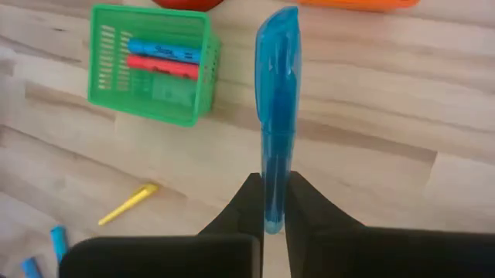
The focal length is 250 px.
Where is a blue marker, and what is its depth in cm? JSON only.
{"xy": [276, 100], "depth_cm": 8.5}
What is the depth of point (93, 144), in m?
0.39
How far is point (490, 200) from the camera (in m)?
0.23
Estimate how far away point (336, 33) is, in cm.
25.3
